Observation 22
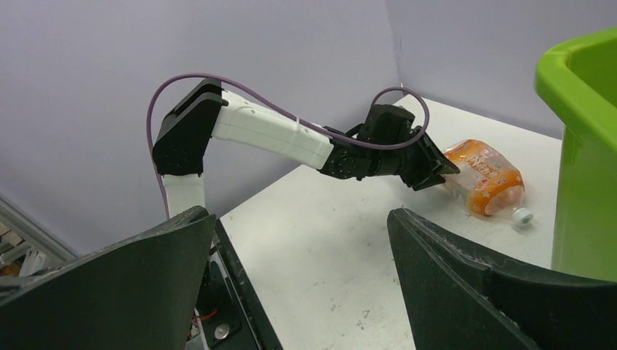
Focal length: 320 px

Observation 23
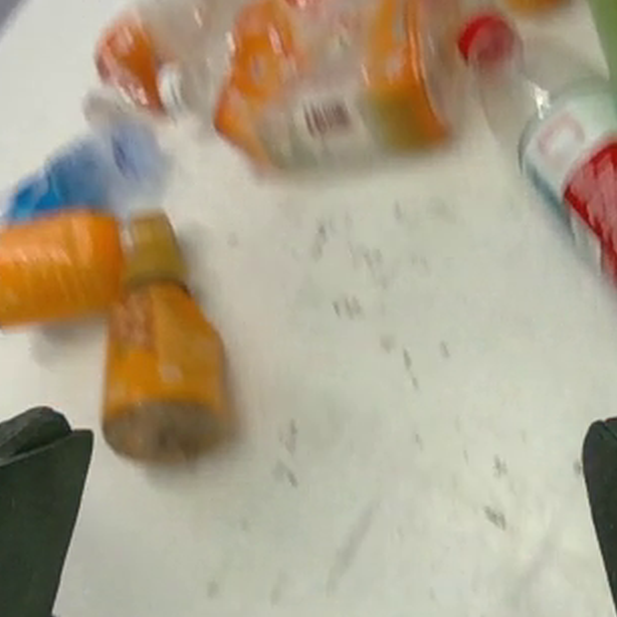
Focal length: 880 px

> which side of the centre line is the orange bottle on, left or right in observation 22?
Right
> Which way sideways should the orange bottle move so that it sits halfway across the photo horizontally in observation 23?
Right
